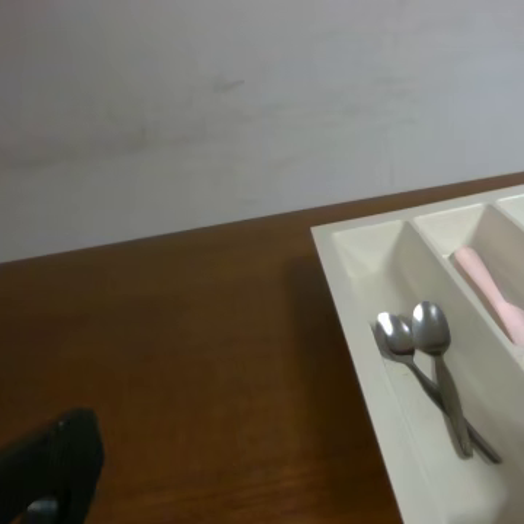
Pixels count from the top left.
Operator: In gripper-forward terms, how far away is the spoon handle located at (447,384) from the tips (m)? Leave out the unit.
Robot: 0.181
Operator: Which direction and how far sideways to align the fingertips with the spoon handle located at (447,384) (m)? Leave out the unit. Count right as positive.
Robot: +0.082
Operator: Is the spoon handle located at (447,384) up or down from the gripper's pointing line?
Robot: down
